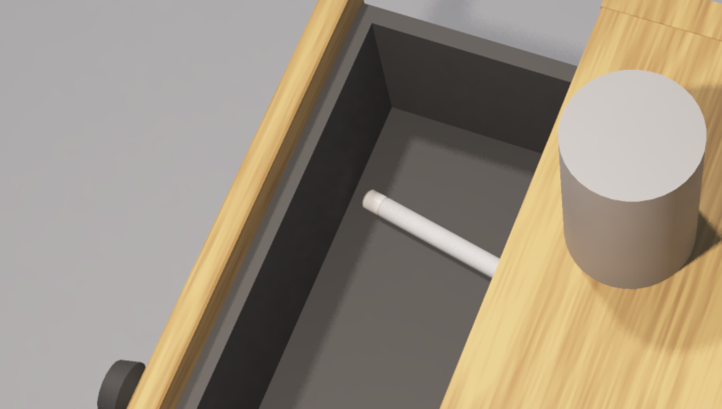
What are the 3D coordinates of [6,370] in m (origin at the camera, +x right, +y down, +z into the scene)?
(-0.214, 0.100, 1.092)

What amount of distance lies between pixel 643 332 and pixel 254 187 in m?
0.168

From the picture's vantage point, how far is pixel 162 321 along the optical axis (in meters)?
1.092

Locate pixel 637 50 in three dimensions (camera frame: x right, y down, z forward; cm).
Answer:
(10.8, -6.0, 71.1)

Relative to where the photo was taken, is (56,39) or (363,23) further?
(56,39)

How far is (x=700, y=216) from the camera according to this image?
2.229ft

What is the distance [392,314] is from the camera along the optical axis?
802 mm

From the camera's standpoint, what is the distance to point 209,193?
1123mm

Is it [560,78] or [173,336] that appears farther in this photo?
[560,78]

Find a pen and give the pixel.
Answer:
(431, 233)

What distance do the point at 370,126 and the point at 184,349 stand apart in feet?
0.545

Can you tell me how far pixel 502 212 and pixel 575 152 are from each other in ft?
0.680

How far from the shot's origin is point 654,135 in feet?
1.995

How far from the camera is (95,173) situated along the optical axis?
1.139 meters

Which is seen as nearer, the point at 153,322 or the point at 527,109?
the point at 527,109

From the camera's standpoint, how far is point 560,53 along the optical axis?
1133 mm

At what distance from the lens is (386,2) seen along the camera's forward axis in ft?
3.818

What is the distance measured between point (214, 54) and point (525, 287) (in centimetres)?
52.8
